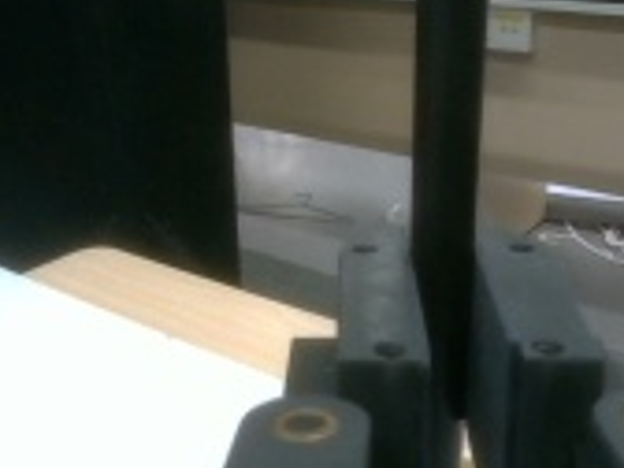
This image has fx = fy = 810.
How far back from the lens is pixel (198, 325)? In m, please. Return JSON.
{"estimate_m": 0.52}
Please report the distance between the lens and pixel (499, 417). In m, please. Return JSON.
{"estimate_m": 0.08}
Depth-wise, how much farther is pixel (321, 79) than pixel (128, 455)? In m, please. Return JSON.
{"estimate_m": 1.36}
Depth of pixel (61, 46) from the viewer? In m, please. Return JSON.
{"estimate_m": 1.33}
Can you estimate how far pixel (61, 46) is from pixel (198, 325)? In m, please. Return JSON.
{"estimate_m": 0.95}
